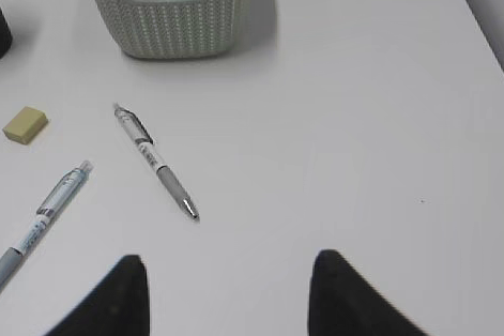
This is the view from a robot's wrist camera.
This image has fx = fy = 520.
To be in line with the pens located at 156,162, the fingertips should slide 56 mm to the left.
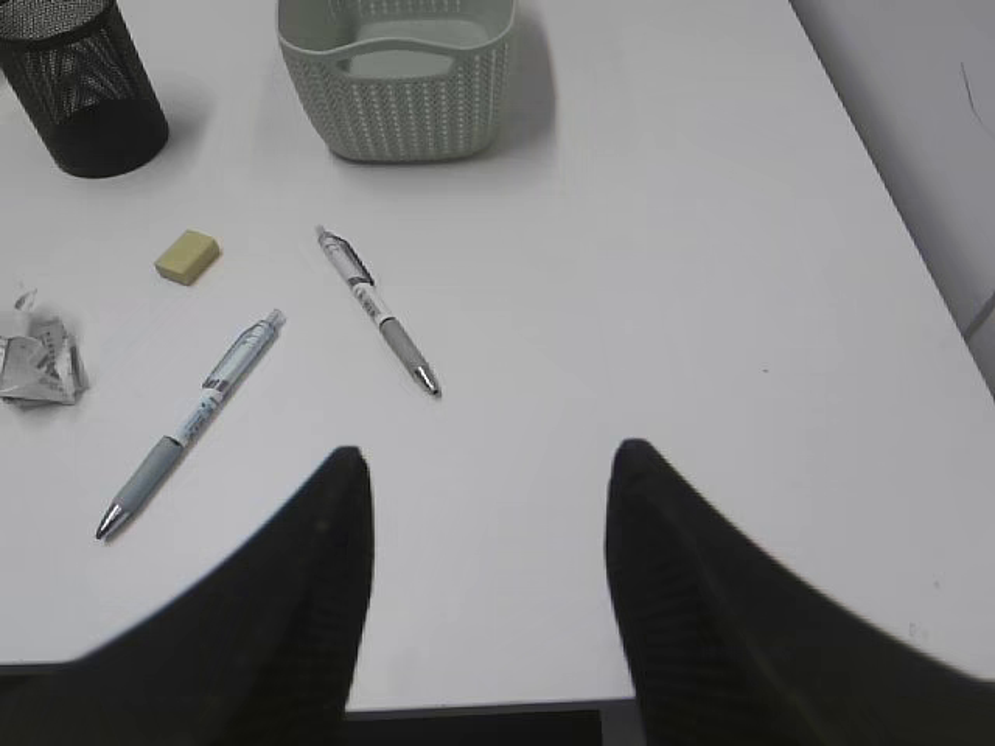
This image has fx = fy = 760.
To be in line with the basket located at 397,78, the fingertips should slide 49 mm to the left.
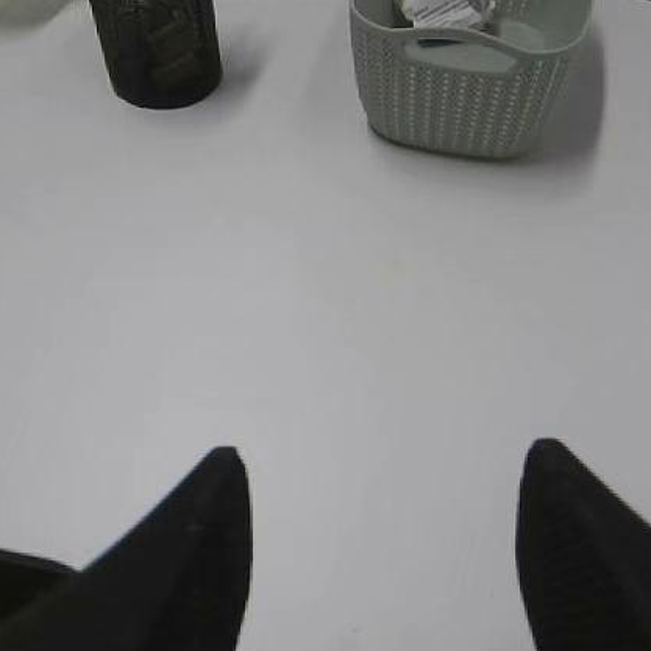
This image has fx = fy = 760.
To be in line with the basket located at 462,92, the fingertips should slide 52 mm to the right.
